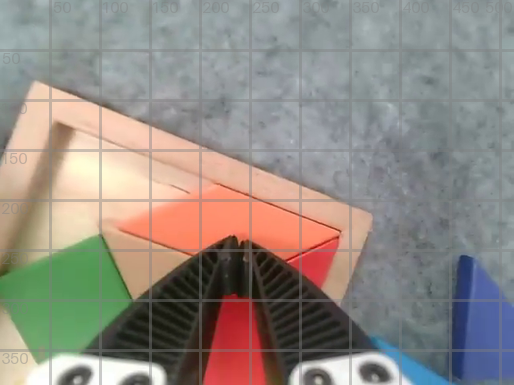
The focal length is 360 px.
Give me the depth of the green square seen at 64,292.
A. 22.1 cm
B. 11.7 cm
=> B
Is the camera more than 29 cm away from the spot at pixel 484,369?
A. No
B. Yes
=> A
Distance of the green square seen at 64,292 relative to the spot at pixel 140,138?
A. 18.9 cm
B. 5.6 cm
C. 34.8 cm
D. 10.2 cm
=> B
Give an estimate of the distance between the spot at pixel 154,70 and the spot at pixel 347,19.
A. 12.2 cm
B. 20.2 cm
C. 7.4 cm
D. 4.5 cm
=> C
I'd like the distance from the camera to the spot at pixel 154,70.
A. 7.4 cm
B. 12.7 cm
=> B
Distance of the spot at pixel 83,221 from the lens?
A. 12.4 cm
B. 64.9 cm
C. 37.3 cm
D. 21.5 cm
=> A
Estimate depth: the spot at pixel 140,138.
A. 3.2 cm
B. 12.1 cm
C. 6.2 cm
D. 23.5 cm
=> B
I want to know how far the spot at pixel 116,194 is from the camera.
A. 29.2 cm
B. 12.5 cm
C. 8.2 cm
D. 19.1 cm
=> B
